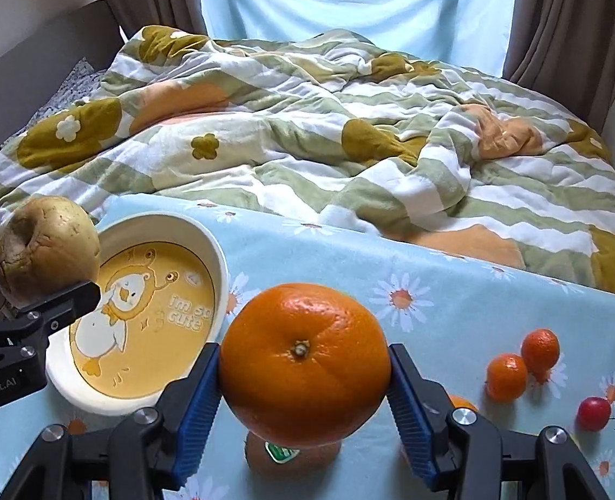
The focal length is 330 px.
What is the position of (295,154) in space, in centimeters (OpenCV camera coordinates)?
(-2.5, -20.2, 68.1)

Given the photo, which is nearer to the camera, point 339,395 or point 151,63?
point 339,395

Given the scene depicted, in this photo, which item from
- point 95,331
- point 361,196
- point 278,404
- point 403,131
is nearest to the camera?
point 278,404

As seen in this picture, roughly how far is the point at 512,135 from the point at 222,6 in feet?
4.301

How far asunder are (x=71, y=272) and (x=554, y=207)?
791 millimetres

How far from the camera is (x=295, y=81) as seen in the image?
0.802 meters

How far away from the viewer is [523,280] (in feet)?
0.913

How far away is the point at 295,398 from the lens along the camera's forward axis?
0.086 metres

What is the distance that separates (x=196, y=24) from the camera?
44.76 inches

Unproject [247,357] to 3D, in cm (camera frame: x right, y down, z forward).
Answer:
(-1.8, 3.2, 9.4)

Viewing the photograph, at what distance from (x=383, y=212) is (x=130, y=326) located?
1.220ft

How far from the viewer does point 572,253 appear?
0.428 meters

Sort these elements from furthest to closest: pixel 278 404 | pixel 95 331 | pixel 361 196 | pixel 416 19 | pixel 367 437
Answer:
1. pixel 416 19
2. pixel 361 196
3. pixel 95 331
4. pixel 367 437
5. pixel 278 404

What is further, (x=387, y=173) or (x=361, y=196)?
(x=387, y=173)

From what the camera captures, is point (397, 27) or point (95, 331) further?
point (397, 27)

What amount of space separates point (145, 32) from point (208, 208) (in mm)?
930

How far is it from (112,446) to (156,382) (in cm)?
20.2

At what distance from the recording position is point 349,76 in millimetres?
892

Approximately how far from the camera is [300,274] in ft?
0.974

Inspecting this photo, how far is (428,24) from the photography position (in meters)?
1.051

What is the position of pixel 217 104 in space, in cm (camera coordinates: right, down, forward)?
(-23.2, -38.3, 78.9)

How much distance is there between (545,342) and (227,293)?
25.6cm

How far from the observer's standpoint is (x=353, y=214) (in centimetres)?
47.5
